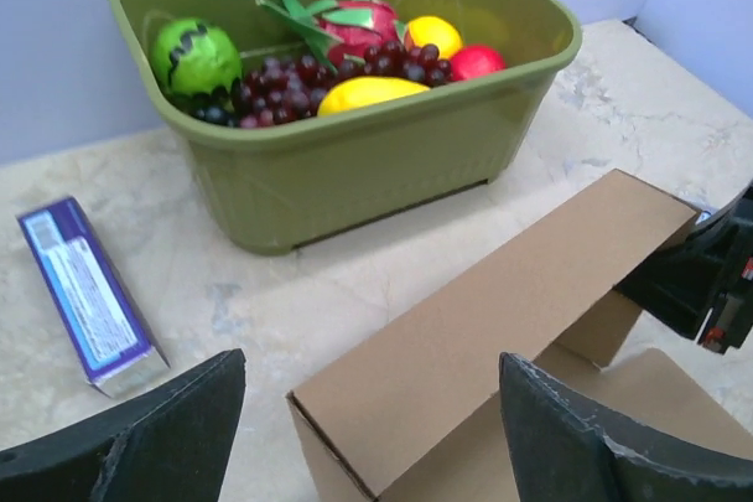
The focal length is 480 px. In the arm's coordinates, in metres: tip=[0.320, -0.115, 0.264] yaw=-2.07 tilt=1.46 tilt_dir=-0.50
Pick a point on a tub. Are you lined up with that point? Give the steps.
Tub: at (365, 156)
Going straight down, the gripper lands at: (365, 435)
Offset right in the image ≈ -0.008 m
Offset up in the image ≈ 0.242 m
Image right, in the arm's axes = (cos(yaw), sin(yaw)) = (cos(-2.07), sin(-2.07)) = (-0.479, -0.878)
Image up, in the arm's axes = (-sin(yaw), cos(yaw)) = (0.878, -0.479)
Move = offset right × image right + offset up × image up = -0.008 × (-0.479, -0.878) + 0.242 × (0.878, -0.479) = (0.216, -0.109) m
New position = tip + move = (0.320, -0.115) + (0.216, -0.109) = (0.536, -0.224) m
Distance to move = √(0.216² + (-0.109)²) = 0.242 m
Lined up (within 0.02 m)? 0.242 ≥ 0.02, so no
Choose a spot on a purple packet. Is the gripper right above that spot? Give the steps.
Purple packet: at (86, 290)
Going straight down, the gripper lands at: (365, 435)
Offset right in the image ≈ -0.227 m
Offset up in the image ≈ 0.151 m
Image right, in the arm's axes = (cos(yaw), sin(yaw)) = (cos(-2.07), sin(-2.07)) = (-0.479, -0.878)
Image up, in the arm's axes = (-sin(yaw), cos(yaw)) = (0.878, -0.479)
Move = offset right × image right + offset up × image up = -0.227 × (-0.479, -0.878) + 0.151 × (0.878, -0.479) = (0.241, 0.127) m
New position = tip + move = (0.320, -0.115) + (0.241, 0.127) = (0.561, 0.012) m
Distance to move = √(0.241² + 0.127²) = 0.272 m
Lined up (within 0.02 m)? 0.272 ≥ 0.02, so no
